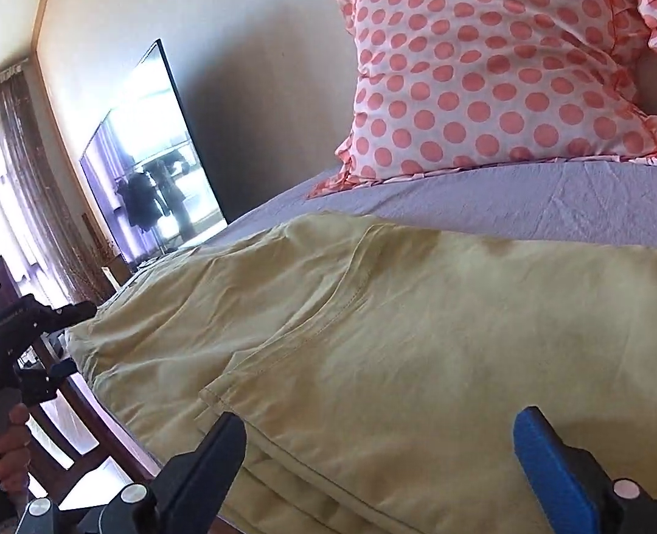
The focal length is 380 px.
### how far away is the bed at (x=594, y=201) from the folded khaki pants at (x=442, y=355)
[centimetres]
21.5

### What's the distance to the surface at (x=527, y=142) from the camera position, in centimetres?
37.1

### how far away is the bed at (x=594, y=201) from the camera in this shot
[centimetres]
25.3

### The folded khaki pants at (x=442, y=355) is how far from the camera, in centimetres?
16.0

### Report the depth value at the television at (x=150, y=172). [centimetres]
111.8

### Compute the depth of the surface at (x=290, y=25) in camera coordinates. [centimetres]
71.4

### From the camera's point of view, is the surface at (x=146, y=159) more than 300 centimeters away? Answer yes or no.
No

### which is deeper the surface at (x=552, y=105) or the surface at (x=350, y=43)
surface at (x=350, y=43)

